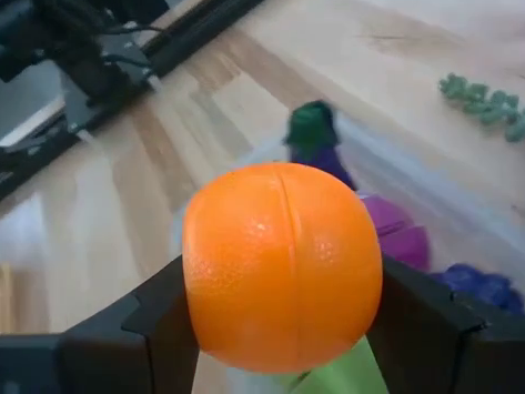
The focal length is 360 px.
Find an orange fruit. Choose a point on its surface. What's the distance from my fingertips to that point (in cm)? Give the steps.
Where the fingertips would meet: pixel (280, 258), depth ≈ 10.9 cm
Orange fruit: pixel (283, 266), depth ≈ 7.1 cm
Forward = object depth - fingertip depth = 7.1 - 10.9 = -3.8 cm
Right of the fingertips ≈ -0.3 cm
Down from the fingertips ≈ -0.5 cm
Distance = √(forward² + right² + down²) = √((-3.8)² + (-0.3)² + (-0.5)²) = 3.8 cm
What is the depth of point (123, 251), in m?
0.302
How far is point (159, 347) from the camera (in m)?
0.063
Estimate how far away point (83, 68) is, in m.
0.412
